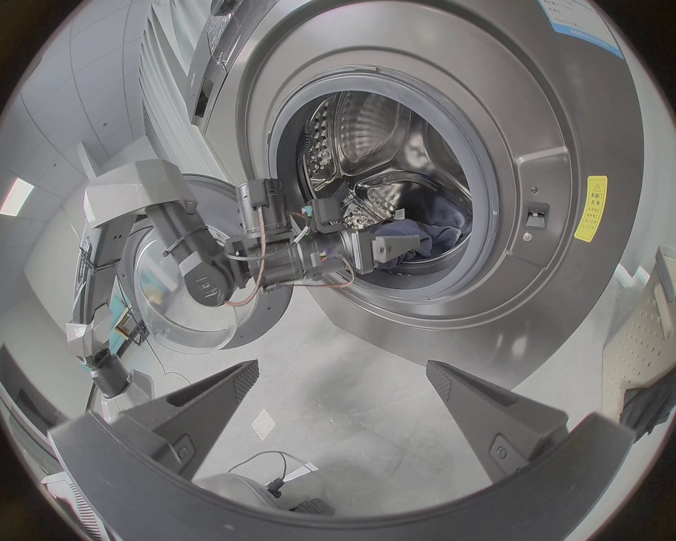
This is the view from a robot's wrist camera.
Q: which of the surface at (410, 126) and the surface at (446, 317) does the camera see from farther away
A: the surface at (410, 126)
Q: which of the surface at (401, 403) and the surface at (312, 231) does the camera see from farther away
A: the surface at (401, 403)
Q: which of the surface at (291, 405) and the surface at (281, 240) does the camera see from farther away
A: the surface at (291, 405)
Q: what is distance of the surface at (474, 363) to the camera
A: 11.3 in
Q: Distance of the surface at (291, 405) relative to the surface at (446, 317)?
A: 22.3 in
